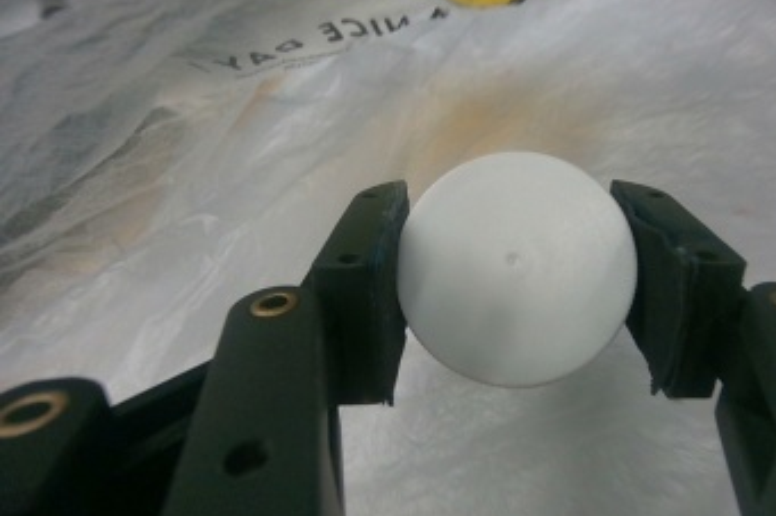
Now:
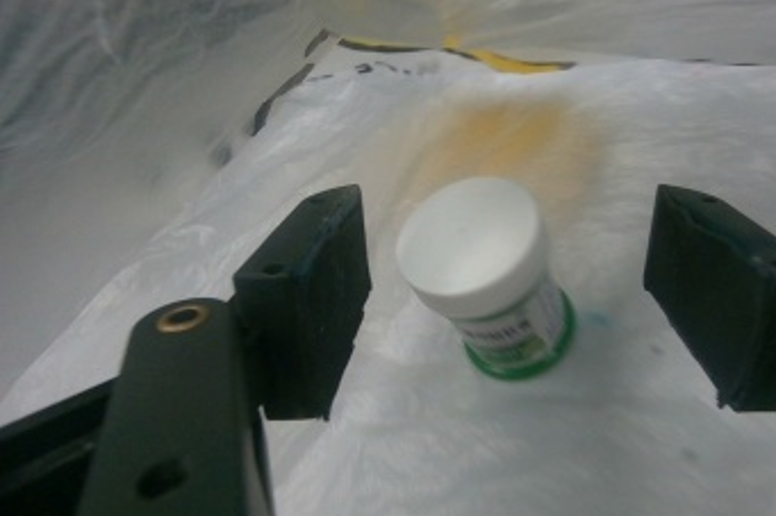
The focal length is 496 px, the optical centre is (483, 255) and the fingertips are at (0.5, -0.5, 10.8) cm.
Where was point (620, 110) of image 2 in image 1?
[600, 90]
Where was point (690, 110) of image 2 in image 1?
[666, 83]
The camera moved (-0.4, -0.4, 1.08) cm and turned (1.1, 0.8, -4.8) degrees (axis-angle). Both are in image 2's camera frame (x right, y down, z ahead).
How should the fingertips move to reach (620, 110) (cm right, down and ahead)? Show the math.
Match in image 1: (600, 90)
Lens distortion: small
With the camera's turn undone = (600, 90) rotated by (-1.1, -0.8, 4.8) degrees = (605, 111)
Parallax in x = 605 - 620 = -15 px
Pixels from centre = 605 - 483 = 122 px
Depth = (focal length × move right - pixels from centre × move ahead) / parallax = (496 × (-0.4) - 122 × 1.08) / (-15) = (-198.4 - 131.76) / (-15) = -330.16 / (-15) = 22.0 cm
Right of the camera = (x - centre x) × depth / focal length = (620 - 483) × 22.0 / 496 = 6.1 cm
Down from the camera = (y - centre y) × depth / focal length = (110 - 255) × 22.0 / 496 = -6.4 cm
From the fingertips = (right, down, depth) - fingertips = (6.1, -6.4, 22.0) - (0.5, -0.5, 10.8) = (5.6, -5.9, 11.2) cm
Would closing now pinch that exact spot? no
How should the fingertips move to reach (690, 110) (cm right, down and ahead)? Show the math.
Match in image 1: (666, 83)
Lens distortion: small
With the camera's turn undone = (666, 83) rotated by (-1.1, -0.8, 4.8) degrees = (670, 110)
Parallax in x = 670 - 690 = -20 px
Pixels from centre = 670 - 483 = 187 px
Depth = (focal length × move right - pixels from centre × move ahead) / parallax = (496 × (-0.4) - 187 × 1.08) / (-20) = (-198.4 - 201.96) / (-20) = -400.36 / (-20) = 20.0 cm
Right of the camera = (x - centre x) × depth / focal length = (690 - 483) × 20.0 / 496 = 8.3 cm
Down from the camera = (y - centre y) × depth / focal length = (110 - 255) × 20.0 / 496 = -5.8 cm
From the fingertips = (right, down, depth) - fingertips = (8.3, -5.8, 20.0) - (0.5, -0.5, 10.8) = (7.8, -5.3, 9.2) cm
Would closing now pinch that exact spot? no
